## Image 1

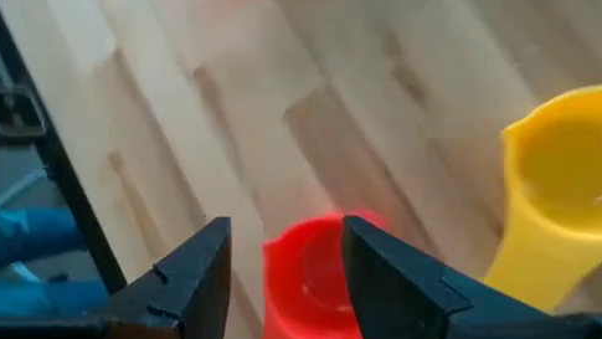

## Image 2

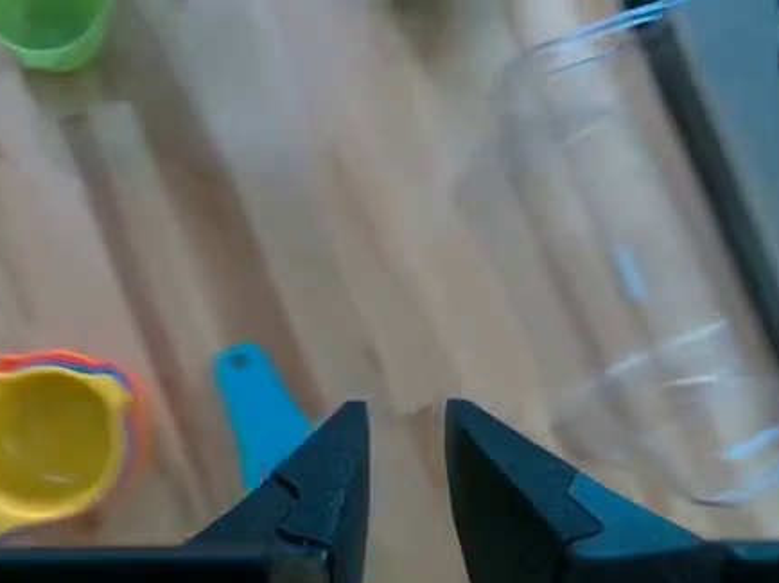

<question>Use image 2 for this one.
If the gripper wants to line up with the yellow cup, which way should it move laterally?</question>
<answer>left</answer>
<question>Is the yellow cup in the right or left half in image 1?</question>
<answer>right</answer>
